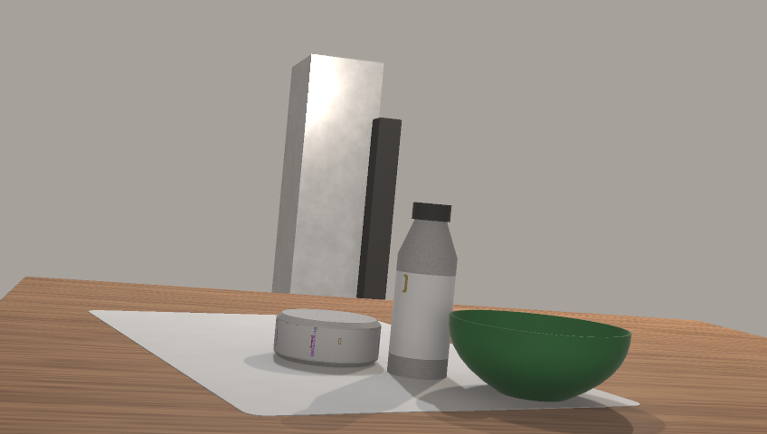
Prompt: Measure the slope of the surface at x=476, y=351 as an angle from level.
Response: about 66 deg

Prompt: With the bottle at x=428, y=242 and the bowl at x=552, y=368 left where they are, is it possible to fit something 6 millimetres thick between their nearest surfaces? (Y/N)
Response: N

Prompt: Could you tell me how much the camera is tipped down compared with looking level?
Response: about 1 deg

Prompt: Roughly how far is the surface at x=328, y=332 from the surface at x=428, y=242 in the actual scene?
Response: about 103 millimetres

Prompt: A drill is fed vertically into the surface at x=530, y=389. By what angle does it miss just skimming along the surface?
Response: about 54 deg

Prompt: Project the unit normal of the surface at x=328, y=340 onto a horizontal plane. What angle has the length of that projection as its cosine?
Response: about 0 deg

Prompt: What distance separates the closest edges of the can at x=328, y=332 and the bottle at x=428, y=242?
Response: about 14 millimetres

